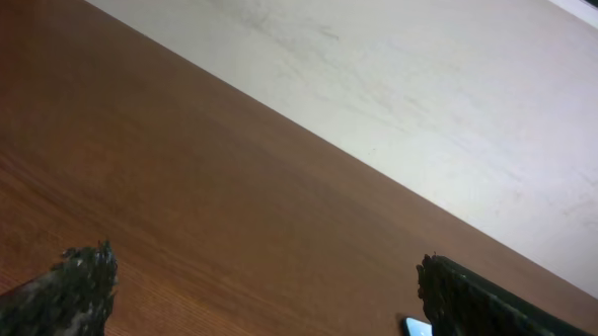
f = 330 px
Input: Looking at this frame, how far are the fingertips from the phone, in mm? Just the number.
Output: 328
